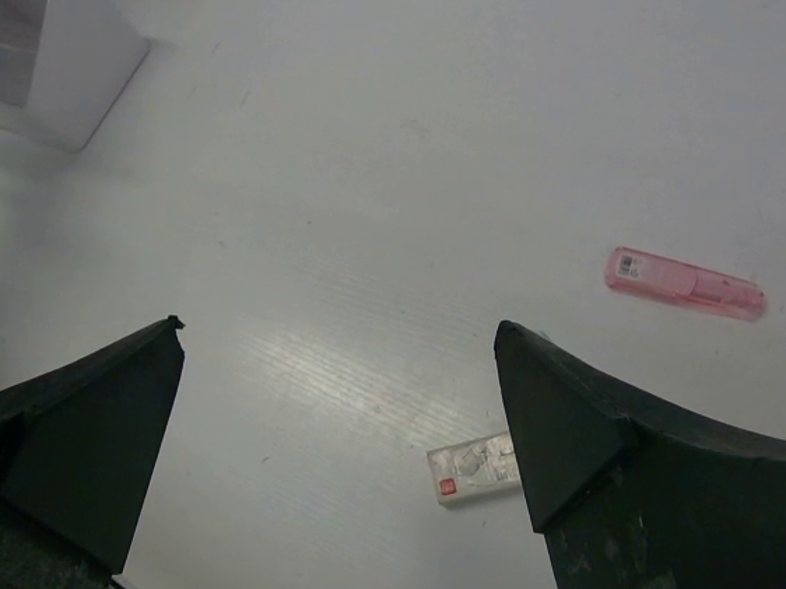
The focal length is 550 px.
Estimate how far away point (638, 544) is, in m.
0.073
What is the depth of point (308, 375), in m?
0.381
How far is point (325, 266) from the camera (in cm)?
41.3
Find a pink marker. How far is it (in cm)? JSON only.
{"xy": [635, 272], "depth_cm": 33.1}
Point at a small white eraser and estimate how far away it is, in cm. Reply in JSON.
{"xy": [477, 467], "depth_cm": 31.3}
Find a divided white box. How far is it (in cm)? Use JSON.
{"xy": [39, 62], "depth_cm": 48.5}
